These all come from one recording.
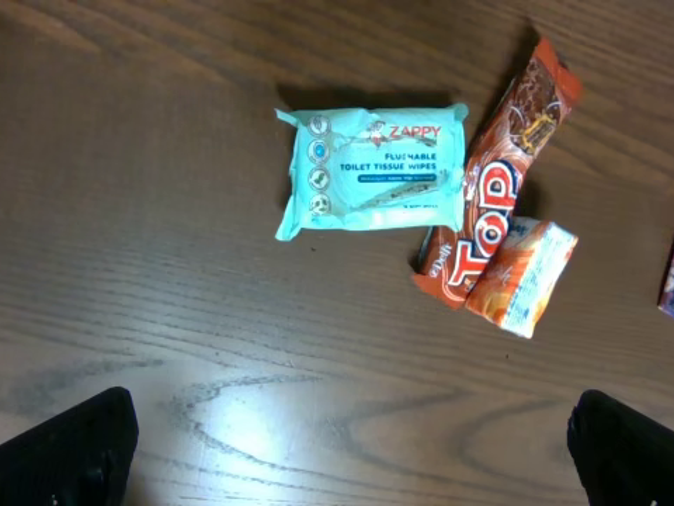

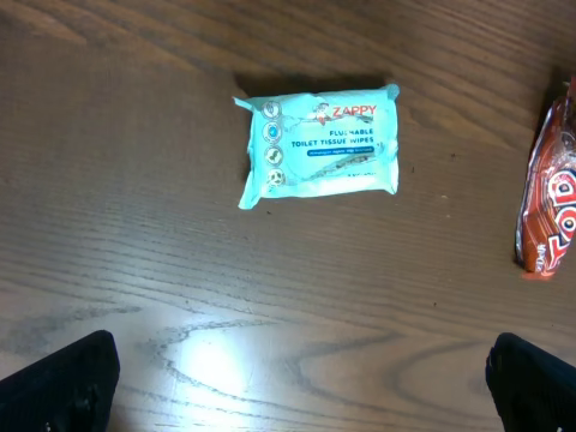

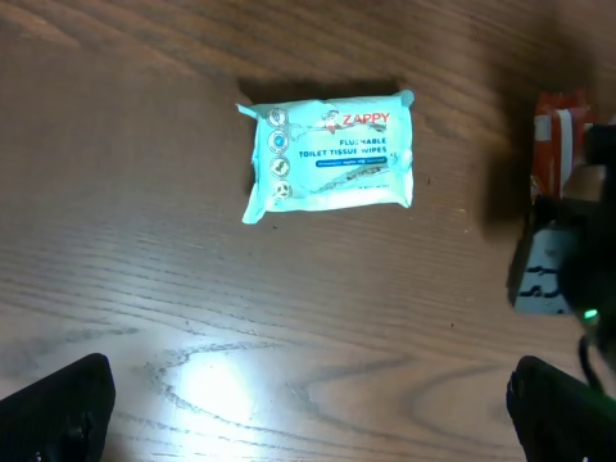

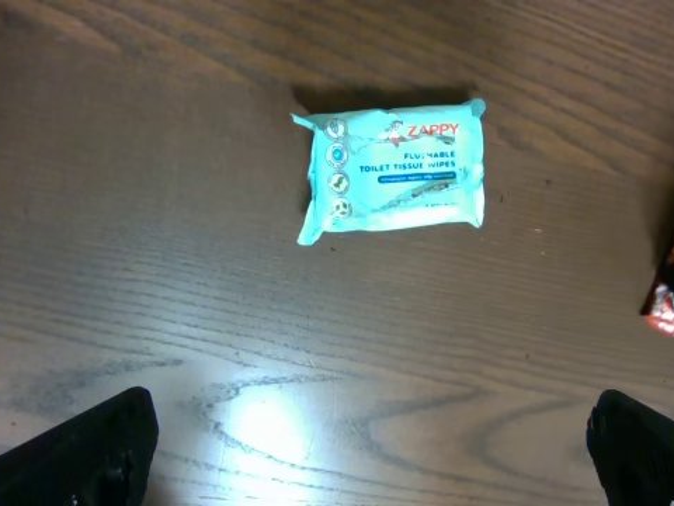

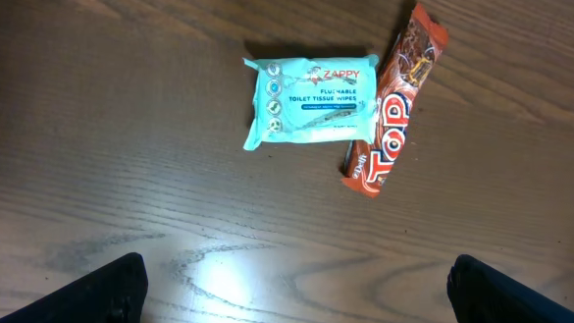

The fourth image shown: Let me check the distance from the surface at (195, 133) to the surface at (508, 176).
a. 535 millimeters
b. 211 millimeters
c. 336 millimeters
b. 211 millimeters
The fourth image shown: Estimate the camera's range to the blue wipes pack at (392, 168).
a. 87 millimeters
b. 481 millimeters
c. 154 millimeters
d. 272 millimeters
d. 272 millimeters
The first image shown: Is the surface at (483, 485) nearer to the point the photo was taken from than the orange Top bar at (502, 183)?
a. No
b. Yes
a. No
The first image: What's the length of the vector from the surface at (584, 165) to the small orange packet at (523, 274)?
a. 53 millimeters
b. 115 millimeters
b. 115 millimeters
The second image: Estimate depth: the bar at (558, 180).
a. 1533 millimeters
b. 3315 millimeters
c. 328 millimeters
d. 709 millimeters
c. 328 millimeters
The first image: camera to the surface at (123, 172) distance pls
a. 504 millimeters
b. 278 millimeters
b. 278 millimeters
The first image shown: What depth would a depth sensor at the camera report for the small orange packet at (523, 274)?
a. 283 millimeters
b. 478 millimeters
a. 283 millimeters
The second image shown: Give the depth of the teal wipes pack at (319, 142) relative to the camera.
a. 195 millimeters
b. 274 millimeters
b. 274 millimeters
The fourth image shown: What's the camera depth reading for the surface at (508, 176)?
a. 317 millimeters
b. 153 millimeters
a. 317 millimeters
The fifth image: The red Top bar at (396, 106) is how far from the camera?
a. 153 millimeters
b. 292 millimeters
b. 292 millimeters
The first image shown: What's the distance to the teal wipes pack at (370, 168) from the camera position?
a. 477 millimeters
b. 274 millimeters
b. 274 millimeters
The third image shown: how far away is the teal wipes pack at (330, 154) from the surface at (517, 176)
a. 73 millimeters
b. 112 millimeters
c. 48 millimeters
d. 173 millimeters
d. 173 millimeters
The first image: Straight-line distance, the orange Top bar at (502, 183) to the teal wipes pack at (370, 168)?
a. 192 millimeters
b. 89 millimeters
b. 89 millimeters
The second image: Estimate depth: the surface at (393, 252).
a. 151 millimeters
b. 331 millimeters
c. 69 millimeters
b. 331 millimeters
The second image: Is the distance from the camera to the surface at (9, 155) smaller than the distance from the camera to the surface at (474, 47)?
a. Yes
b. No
a. Yes
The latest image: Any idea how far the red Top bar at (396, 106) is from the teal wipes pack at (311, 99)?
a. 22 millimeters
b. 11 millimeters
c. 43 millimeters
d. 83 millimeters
d. 83 millimeters
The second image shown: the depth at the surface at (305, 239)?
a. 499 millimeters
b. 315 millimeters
b. 315 millimeters
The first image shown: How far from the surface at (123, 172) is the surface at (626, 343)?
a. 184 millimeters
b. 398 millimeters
b. 398 millimeters
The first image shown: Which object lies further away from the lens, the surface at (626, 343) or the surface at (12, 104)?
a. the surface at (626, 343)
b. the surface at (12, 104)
a. the surface at (626, 343)
